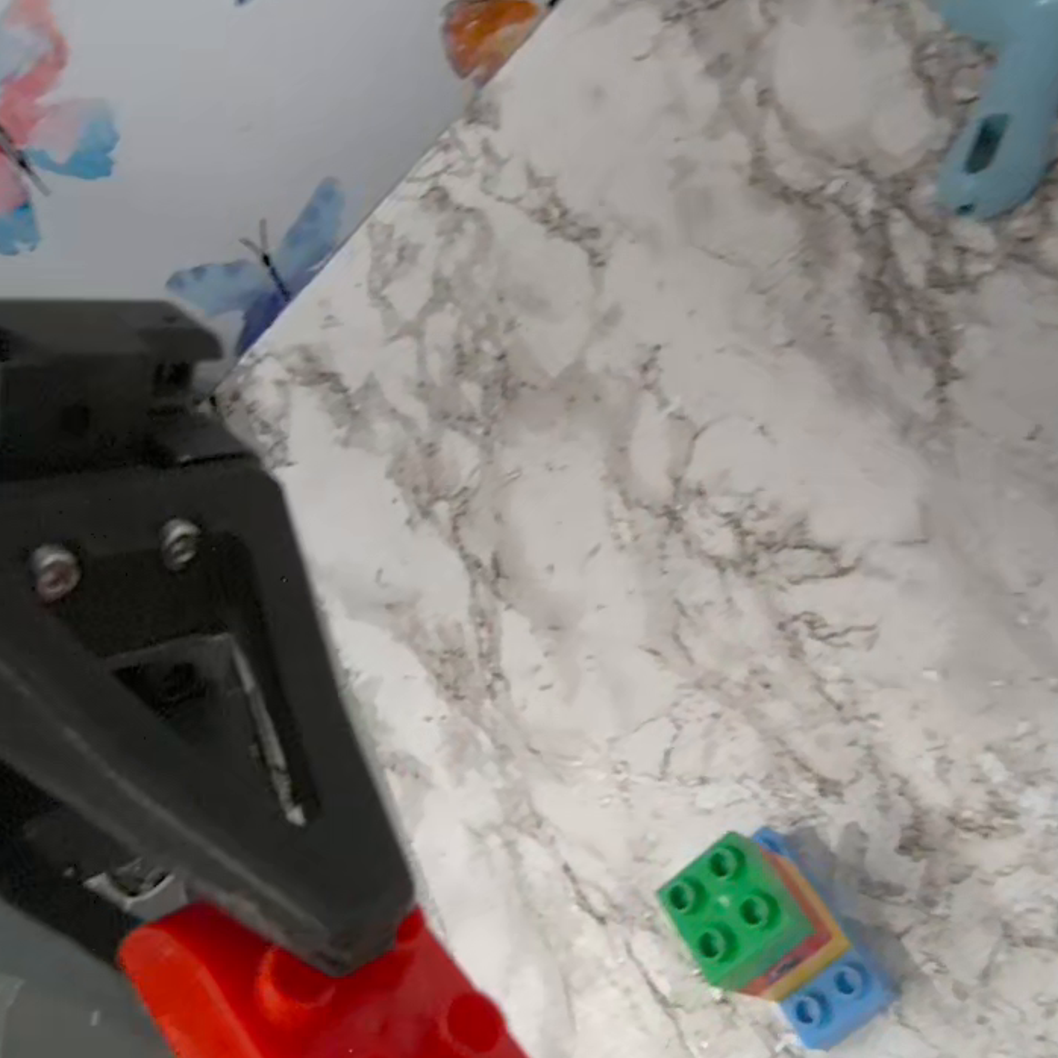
If a hand at the photo's centre reaches for the green brick at x=732, y=911, does it go right or left?
Right.
If only the left half of the picture were blacked out, would the green brick at x=732, y=911 be mostly blacked out too?
No.
